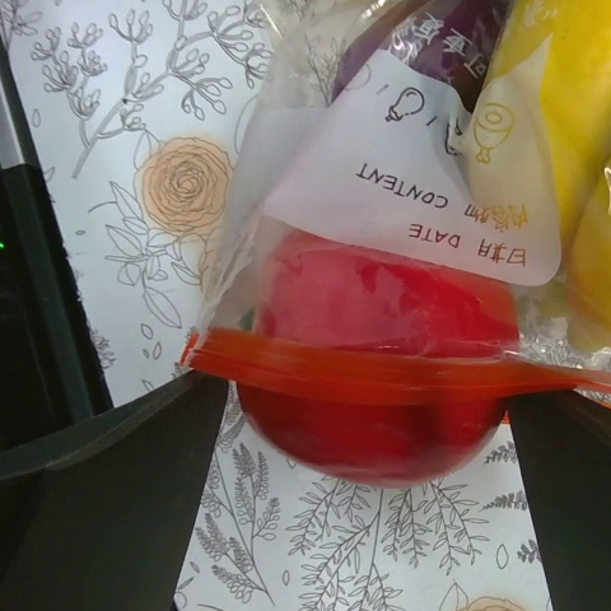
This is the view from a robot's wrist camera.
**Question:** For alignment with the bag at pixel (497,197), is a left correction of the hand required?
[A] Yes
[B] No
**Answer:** [B]

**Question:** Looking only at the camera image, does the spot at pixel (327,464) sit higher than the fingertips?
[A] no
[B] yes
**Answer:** [A]

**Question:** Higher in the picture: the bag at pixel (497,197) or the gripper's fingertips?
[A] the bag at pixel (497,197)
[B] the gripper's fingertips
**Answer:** [A]

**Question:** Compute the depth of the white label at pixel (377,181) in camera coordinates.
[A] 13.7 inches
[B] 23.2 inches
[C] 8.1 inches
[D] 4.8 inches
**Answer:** [D]

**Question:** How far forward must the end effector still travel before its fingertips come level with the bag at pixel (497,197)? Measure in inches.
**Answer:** 0.6 inches

